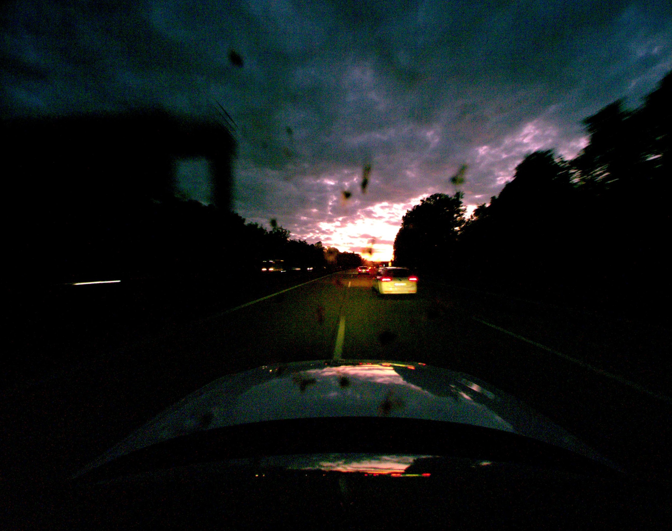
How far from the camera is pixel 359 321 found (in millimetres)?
6669

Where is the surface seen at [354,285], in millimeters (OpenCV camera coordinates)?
(1056, 1624, 19271)

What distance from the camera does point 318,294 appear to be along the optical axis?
44.7 ft

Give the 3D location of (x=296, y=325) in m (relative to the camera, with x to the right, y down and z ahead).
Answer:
(-1.12, 1.54, 6.40)

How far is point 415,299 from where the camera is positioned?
35.5ft

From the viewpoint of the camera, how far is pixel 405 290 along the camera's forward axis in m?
9.92

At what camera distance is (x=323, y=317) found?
743 cm

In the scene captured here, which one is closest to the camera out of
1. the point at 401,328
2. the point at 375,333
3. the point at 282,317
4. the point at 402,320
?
the point at 375,333

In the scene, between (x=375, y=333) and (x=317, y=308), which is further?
(x=317, y=308)

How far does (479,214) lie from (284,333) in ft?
262

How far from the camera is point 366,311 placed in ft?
26.7

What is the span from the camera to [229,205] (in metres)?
12.5

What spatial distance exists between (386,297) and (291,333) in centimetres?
574

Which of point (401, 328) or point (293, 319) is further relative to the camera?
point (293, 319)

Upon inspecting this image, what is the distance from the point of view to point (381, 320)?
685 cm

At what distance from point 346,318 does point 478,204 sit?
79.5m

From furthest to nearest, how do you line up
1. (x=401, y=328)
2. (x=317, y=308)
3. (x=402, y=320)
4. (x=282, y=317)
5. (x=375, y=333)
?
(x=317, y=308) > (x=282, y=317) > (x=402, y=320) > (x=401, y=328) > (x=375, y=333)

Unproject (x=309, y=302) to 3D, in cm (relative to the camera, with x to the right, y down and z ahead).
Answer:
(-129, 158, 1037)

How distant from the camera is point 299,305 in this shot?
9.71 m

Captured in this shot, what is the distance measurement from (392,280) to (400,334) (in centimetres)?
484

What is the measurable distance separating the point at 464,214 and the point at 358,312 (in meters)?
81.9

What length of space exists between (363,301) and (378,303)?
83cm

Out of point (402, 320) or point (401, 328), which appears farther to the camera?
point (402, 320)
